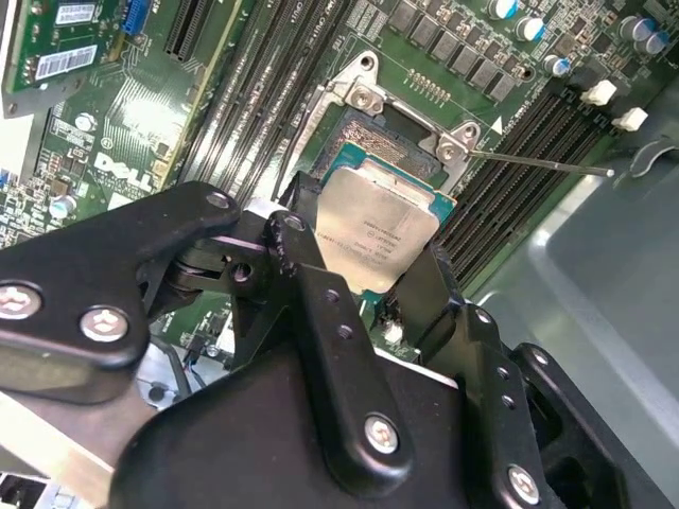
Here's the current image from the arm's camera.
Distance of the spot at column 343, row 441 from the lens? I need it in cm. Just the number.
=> 6.1
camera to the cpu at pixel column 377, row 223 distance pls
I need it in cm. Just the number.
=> 14.7
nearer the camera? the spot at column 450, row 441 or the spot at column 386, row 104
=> spot at column 450, row 441
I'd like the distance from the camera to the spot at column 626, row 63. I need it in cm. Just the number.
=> 17.9
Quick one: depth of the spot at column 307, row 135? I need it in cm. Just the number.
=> 18.9
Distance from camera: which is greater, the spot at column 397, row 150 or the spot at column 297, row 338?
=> spot at column 397, row 150
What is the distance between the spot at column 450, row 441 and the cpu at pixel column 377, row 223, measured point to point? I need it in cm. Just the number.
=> 8.2
